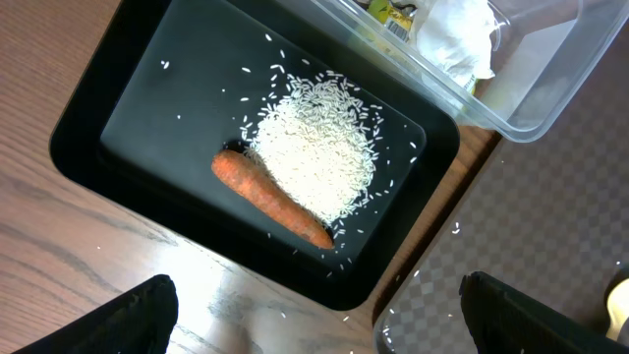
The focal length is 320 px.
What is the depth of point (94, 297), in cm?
28.4
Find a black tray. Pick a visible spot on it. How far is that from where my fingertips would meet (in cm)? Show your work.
Where the fingertips would meet: at (313, 290), depth: about 9.5 cm
Black tray: at (139, 139), depth: about 26.7 cm
Ahead = object depth - fingertip depth = 26.7 - 9.5 = 17.2 cm
Right of the fingertips: about -14.9 cm
Down from the fingertips: about -6.6 cm
Straight-line distance = sqrt(ahead^2 + right^2 + down^2) = sqrt(17.2^2 + (-14.9)^2 + (-6.6)^2) = 23.7 cm
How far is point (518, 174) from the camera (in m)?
0.31
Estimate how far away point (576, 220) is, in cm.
32.6
